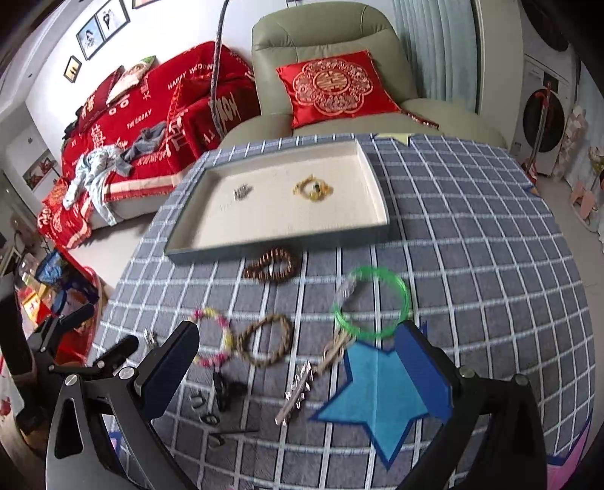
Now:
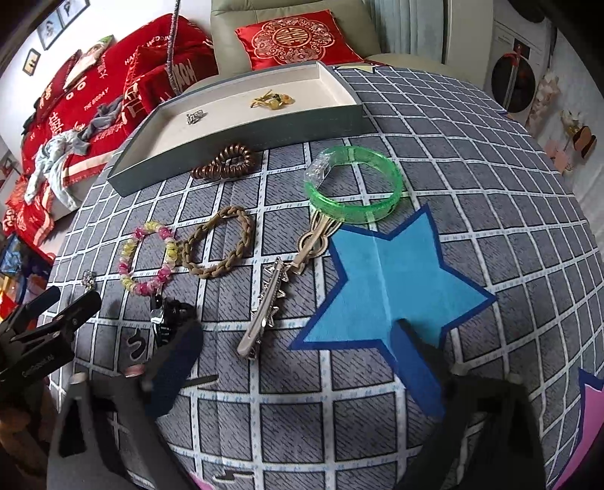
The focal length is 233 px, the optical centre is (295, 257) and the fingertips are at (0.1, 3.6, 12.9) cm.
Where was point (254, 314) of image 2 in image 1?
[288, 399]
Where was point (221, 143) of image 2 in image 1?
[267, 246]
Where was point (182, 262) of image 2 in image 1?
[237, 349]
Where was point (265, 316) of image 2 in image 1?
[295, 401]
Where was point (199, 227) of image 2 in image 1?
[251, 325]
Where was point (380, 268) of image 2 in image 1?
[376, 376]
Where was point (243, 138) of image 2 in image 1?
[286, 244]
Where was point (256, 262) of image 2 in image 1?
[292, 360]
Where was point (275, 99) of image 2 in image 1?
[315, 190]
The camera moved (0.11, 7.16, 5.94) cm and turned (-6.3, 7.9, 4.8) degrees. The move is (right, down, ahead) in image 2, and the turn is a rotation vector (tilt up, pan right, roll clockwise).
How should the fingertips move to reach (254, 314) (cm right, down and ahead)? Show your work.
In image 1: (288, 399)
Lens distortion: too large to triangulate
Estimated depth ≈ 12.8 cm
Right of the camera ≈ -2.3 cm
Down from the camera ≈ 3.3 cm
From the fingertips = (right, down, depth) − fingertips = (-2.3, 3.3, 12.8) − (0.1, 3.6, 12.9) = (-2.4, -0.3, -0.1) cm
Between the fingers? maybe
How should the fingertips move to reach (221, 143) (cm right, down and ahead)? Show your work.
In image 1: (267, 246)
Lens distortion: too large to triangulate
Estimated depth ≈ 19.3 cm
Right of the camera ≈ -7.1 cm
Down from the camera ≈ -10.8 cm
From the fingertips = (right, down, depth) − fingertips = (-7.1, -10.8, 19.3) − (0.1, 3.6, 12.9) = (-7.2, -14.4, 6.4) cm
Between the fingers? no
